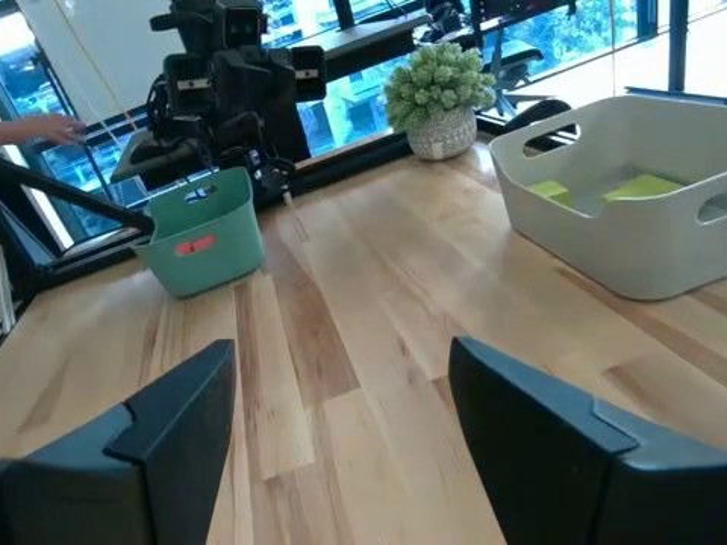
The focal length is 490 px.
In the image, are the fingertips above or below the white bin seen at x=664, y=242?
below
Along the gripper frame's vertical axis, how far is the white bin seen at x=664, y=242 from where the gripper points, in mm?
32 down
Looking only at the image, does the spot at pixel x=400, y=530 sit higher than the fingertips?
no
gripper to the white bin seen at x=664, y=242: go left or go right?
right
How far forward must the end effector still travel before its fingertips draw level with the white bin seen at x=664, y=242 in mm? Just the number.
193
